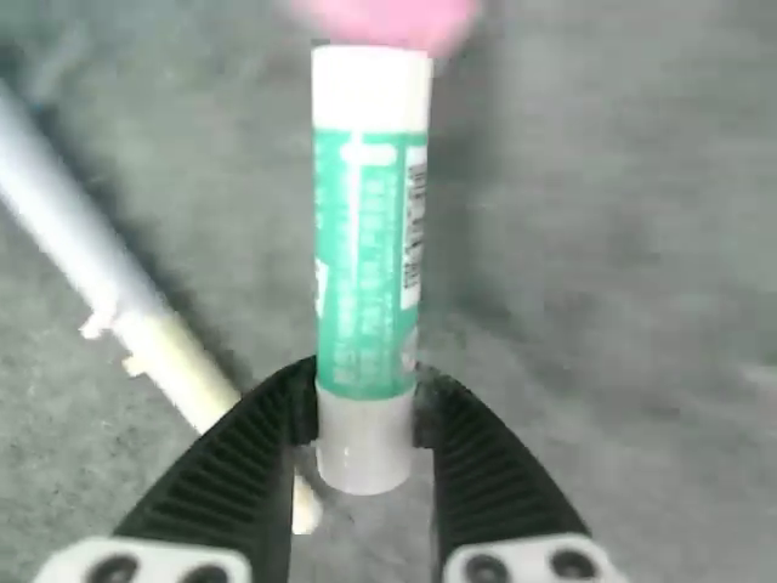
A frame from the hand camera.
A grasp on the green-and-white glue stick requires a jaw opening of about 20mm.
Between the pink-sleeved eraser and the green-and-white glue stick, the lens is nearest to the green-and-white glue stick.
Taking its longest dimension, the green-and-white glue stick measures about 90mm.
